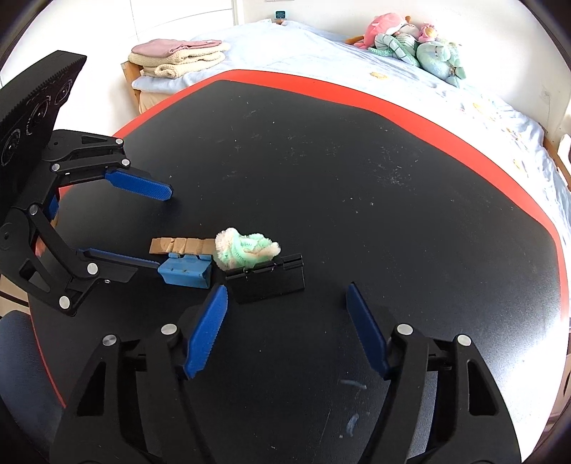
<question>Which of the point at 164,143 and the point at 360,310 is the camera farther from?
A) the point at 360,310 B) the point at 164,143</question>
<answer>B) the point at 164,143</answer>
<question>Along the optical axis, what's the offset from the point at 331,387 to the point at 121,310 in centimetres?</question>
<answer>2.0 cm</answer>
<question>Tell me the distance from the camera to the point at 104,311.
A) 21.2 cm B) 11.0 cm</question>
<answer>B) 11.0 cm</answer>
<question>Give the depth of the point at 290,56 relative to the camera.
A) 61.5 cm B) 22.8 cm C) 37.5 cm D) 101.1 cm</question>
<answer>A) 61.5 cm</answer>
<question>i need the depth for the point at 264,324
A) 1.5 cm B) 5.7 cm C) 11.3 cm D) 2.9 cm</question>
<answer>C) 11.3 cm</answer>
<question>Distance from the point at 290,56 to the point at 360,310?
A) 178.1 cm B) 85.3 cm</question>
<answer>B) 85.3 cm</answer>
